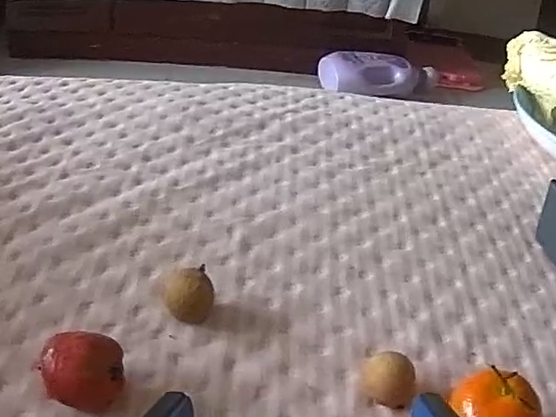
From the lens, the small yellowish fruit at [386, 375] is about 28.1 cm away.
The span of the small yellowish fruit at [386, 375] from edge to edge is 2.4 cm.
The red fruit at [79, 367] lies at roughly 25.3 cm from the camera.
